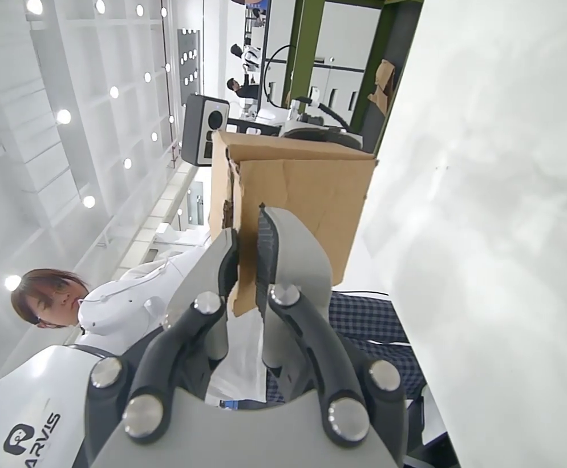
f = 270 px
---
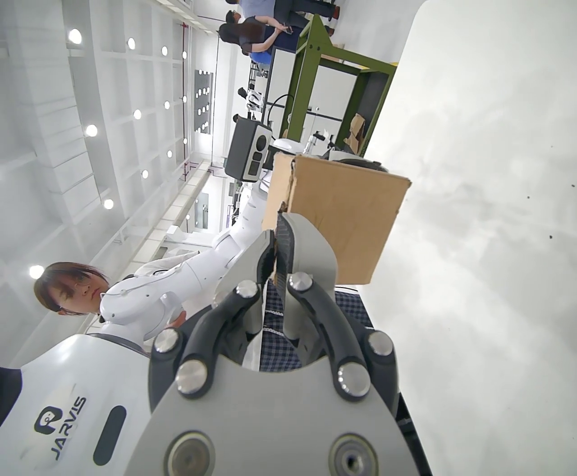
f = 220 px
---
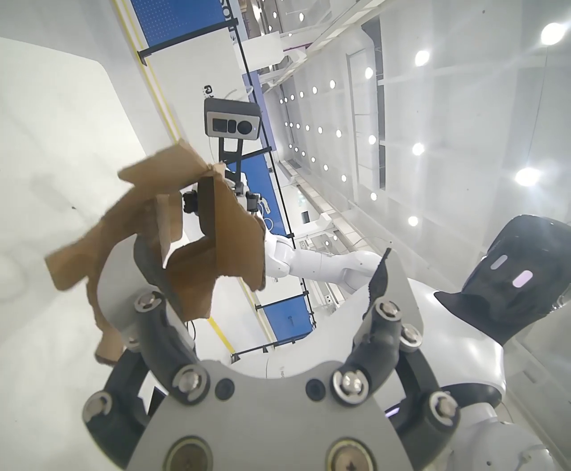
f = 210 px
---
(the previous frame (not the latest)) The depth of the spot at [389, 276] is 412 millimetres.
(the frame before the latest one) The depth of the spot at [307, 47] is 605 millimetres.
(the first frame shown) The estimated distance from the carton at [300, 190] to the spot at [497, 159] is 273 millimetres.
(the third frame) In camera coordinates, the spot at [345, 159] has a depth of 6386 millimetres.
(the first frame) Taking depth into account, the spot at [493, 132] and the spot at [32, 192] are 4778 millimetres apart.
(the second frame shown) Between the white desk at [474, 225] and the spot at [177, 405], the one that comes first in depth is the spot at [177, 405].
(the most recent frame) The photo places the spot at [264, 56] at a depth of 4984 millimetres.
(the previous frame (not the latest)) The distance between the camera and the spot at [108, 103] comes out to 3667 millimetres.
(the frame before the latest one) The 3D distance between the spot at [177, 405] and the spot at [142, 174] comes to 5986 millimetres.
